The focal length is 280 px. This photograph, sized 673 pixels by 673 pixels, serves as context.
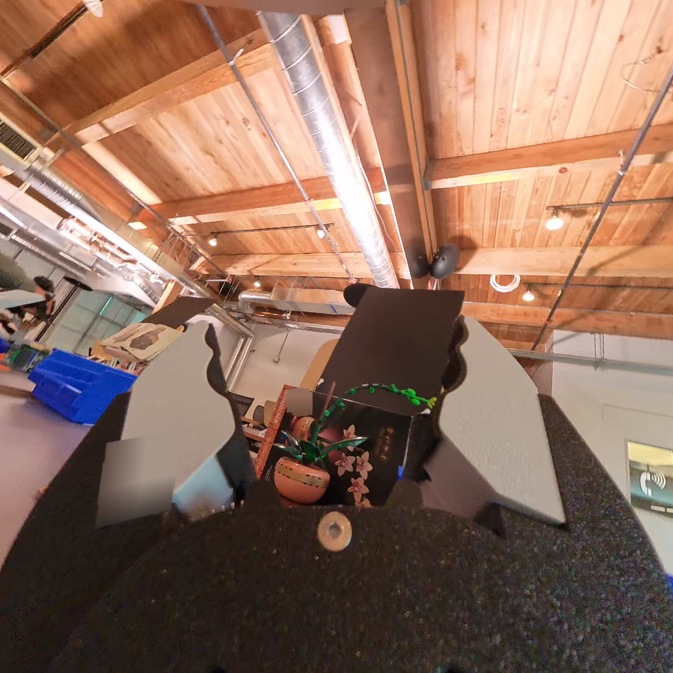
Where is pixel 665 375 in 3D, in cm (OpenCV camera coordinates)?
(435.4, 52.1, 373.3)

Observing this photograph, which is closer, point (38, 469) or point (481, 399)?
point (481, 399)

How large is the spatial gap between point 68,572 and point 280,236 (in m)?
4.822

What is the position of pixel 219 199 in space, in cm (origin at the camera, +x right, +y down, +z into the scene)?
(-162.7, -189.5, 391.9)

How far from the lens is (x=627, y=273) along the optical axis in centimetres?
282.3

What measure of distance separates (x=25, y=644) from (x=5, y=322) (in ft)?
2.811

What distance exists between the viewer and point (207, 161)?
352.6 cm

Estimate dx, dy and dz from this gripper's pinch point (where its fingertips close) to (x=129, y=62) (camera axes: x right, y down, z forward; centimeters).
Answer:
(-197.5, -259.7, 254.8)

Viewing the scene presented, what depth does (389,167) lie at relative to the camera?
5.991 feet

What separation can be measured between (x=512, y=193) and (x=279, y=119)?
239.4 cm

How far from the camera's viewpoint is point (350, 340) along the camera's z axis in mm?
764

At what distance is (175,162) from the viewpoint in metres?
3.703

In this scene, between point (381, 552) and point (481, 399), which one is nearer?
point (381, 552)

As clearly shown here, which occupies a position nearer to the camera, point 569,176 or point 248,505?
point 248,505

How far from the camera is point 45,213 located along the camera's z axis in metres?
4.914

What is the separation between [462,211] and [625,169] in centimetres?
135.7

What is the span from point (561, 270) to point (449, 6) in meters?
2.526

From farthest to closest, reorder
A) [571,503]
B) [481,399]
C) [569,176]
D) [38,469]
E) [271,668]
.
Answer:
[569,176]
[38,469]
[481,399]
[571,503]
[271,668]

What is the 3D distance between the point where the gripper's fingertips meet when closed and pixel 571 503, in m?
0.108

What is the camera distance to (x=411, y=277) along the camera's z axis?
264.5 centimetres

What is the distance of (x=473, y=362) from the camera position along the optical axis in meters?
0.094

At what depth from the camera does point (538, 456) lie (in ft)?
0.217

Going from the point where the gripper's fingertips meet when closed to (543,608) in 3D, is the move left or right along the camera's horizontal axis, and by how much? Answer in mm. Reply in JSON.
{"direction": "right", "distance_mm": 32}

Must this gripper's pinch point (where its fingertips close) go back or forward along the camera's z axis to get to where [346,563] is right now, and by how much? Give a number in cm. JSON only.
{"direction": "back", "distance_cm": 9.8}

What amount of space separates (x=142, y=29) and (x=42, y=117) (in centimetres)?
196.2

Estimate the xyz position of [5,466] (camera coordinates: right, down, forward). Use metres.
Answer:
(-0.310, 0.122, 0.264)

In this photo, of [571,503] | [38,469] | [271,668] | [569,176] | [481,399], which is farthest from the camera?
[569,176]
